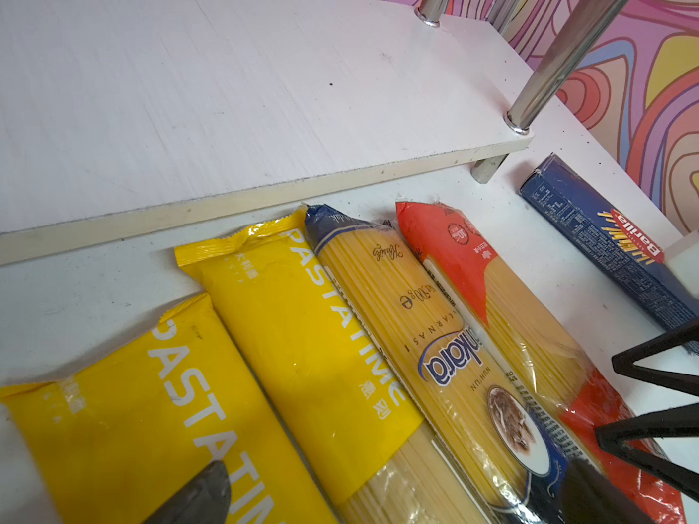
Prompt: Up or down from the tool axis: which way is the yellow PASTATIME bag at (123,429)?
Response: down

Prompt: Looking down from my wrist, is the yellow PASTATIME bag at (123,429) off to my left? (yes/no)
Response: yes

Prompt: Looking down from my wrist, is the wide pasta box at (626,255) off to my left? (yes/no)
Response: no

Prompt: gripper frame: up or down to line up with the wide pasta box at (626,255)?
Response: down

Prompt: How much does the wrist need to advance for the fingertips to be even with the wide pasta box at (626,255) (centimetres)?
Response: ~28.3 cm

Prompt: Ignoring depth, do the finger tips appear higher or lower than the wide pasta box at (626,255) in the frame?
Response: lower

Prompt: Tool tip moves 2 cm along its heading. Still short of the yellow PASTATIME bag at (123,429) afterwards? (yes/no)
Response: yes

